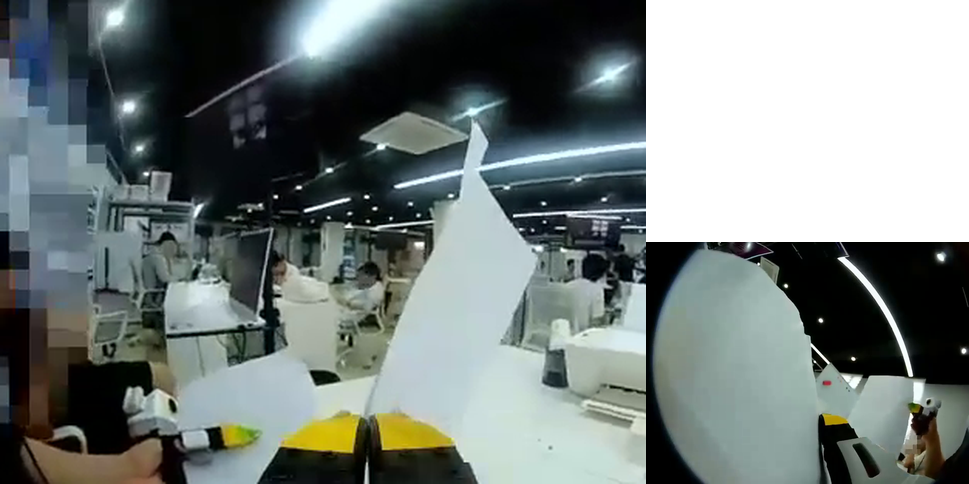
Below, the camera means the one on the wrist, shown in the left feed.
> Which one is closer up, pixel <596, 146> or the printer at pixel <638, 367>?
printer at pixel <638, 367>
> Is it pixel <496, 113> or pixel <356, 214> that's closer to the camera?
pixel <496, 113>
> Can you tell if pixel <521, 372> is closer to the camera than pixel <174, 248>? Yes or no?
Yes.
